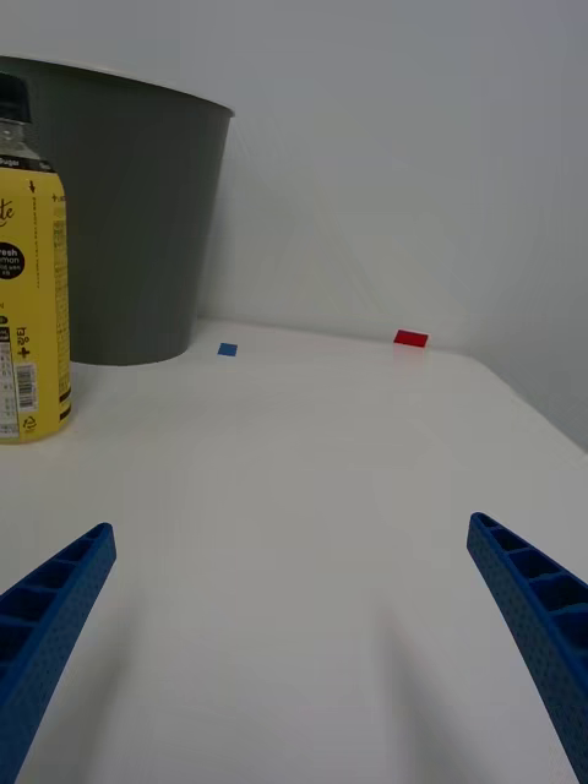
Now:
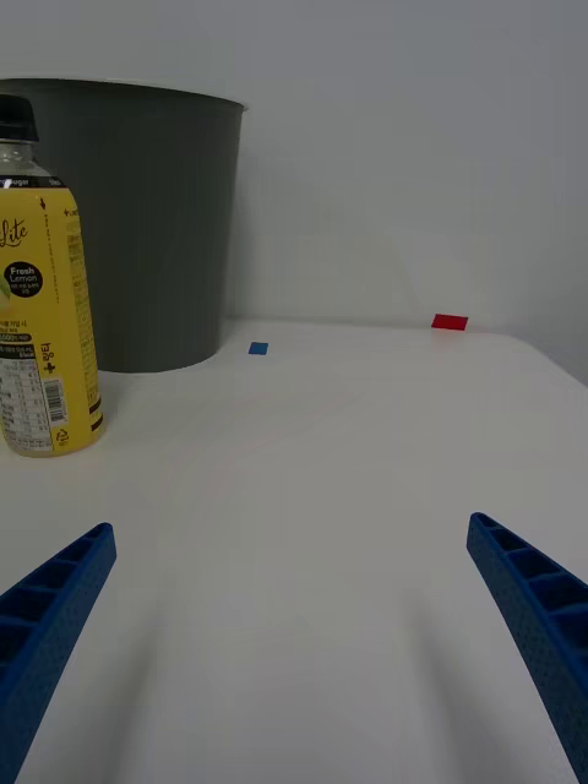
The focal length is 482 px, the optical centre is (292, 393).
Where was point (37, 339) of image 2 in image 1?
[13, 323]
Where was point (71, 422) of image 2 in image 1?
[40, 409]
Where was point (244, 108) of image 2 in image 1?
[232, 113]
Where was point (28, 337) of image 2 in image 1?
[4, 319]
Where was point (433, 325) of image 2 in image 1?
[395, 340]
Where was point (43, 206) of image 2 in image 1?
[32, 189]
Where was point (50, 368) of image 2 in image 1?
[24, 352]
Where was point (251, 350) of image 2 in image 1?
[220, 351]
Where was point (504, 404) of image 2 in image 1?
[460, 418]
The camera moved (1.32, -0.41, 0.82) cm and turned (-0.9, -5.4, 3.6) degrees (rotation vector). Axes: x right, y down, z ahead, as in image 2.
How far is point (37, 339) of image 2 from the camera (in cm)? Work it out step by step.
Same point in image 1: (13, 323)
Lens distortion: small
With the camera's turn undone = (13, 323) rotated by (0.9, 5.4, -3.6) degrees = (66, 334)
Disparity in x = 66 - 37 = 29 px
Pixels from centre = 66 - 292 = -226 px
Depth = (focal length * move right - pixels from centre * move ahead) / disparity = (482 * 1.32 - (-226) * 0.82) / 29 = (636.24 - (-185.32)) / 29 = 821.56 / 29 = 28.3 cm
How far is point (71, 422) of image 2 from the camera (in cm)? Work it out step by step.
Same point in image 1: (40, 409)
Lens distortion: small
With the camera's turn undone = (40, 409) rotated by (0.9, 5.4, -3.6) degrees = (97, 415)
Disparity in x = 97 - 71 = 26 px
Pixels from centre = 97 - 292 = -195 px
Depth = (focal length * move right - pixels from centre * move ahead) / disparity = (482 * 1.32 - (-195) * 0.82) / 26 = (636.24 - (-159.9)) / 26 = 796.14 / 26 = 30.6 cm
